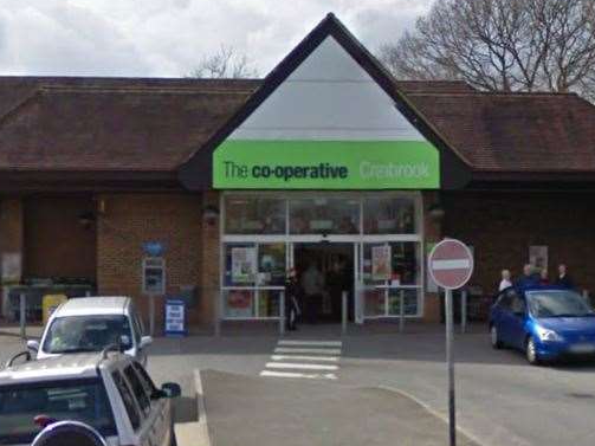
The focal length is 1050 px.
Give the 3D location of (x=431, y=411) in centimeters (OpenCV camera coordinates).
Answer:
(187, 263, 1463)

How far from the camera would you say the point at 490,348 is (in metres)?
23.0

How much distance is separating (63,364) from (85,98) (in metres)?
21.8

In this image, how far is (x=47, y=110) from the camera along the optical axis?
94.3 feet

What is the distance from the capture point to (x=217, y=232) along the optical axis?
26.7 meters

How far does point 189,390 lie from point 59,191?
11.4 m

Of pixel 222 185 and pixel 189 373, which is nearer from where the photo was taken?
pixel 189 373

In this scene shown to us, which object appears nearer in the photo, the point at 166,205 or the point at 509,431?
the point at 509,431

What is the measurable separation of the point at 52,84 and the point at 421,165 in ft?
46.2

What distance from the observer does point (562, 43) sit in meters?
46.9

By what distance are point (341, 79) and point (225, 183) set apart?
3971 mm

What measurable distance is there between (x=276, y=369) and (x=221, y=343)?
3.62 meters

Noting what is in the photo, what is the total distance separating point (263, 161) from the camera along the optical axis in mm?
25594

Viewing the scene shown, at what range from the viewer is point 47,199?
98.1 feet

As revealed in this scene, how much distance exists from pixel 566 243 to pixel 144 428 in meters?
23.4

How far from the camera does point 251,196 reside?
89.7 ft

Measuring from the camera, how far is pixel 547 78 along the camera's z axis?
47.3 m

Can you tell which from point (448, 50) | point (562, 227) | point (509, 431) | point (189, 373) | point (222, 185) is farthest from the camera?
point (448, 50)

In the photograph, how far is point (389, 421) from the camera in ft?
45.2

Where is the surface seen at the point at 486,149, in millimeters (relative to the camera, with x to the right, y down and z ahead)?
(5040, -1953, 27676)

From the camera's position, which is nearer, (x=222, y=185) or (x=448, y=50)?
(x=222, y=185)

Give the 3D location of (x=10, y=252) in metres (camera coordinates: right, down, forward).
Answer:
(-7.95, 0.82, 29.18)

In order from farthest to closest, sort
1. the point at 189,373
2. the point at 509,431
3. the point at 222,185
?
the point at 222,185 → the point at 189,373 → the point at 509,431
